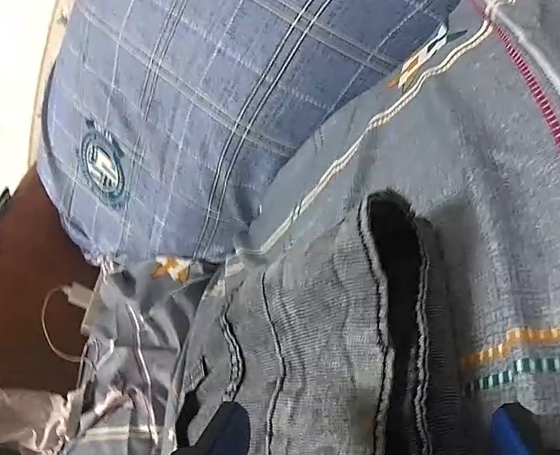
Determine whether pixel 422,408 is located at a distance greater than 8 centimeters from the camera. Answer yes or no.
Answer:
Yes
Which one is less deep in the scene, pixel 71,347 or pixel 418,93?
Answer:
Pixel 418,93
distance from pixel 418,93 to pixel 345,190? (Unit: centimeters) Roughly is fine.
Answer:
8 centimeters
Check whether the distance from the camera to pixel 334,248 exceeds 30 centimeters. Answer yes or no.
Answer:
No
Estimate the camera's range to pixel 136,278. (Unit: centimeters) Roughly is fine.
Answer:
69 centimeters
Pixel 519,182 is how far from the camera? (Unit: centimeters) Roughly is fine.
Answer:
14 centimeters
